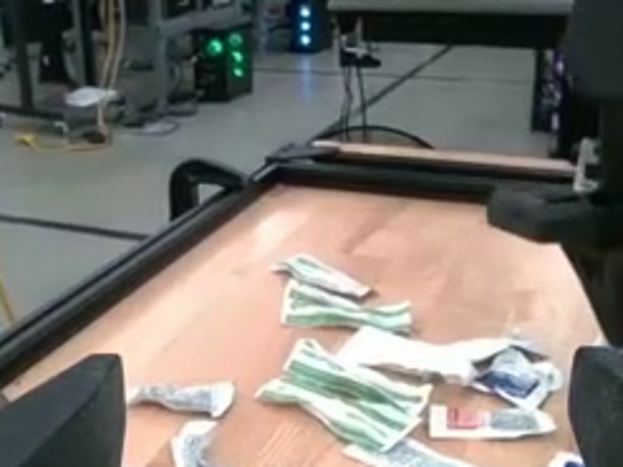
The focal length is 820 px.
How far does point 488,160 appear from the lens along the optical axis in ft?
2.70

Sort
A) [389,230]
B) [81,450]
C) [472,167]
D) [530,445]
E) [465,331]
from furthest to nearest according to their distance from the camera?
[472,167], [389,230], [465,331], [530,445], [81,450]

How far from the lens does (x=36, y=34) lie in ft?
14.63

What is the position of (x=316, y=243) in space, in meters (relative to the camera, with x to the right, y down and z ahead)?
(0.003, 0.008, 0.659)

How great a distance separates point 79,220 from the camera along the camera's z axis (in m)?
3.10

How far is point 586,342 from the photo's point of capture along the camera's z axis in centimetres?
50.6

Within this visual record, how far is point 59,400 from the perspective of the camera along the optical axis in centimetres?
8.8

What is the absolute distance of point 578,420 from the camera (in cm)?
10.8

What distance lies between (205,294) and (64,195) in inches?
116.73

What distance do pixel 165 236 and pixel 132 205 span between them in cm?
269.8

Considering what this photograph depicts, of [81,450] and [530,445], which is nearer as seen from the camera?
[81,450]

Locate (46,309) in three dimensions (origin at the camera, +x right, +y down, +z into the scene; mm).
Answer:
(-168, 48, 508)

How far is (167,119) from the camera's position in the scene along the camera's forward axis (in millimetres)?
4609

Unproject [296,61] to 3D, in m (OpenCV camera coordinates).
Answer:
(-0.111, -1.159, 5.535)

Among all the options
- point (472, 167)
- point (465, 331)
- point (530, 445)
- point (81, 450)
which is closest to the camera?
point (81, 450)

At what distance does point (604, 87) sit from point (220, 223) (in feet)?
1.29

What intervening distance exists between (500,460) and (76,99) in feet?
13.68

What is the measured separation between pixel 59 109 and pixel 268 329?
13.261 ft

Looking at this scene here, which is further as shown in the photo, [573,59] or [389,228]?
[389,228]

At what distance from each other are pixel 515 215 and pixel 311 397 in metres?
0.14

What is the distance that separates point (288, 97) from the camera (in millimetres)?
5086

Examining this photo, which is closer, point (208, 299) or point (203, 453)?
point (203, 453)

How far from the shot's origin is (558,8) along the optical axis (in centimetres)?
109.1
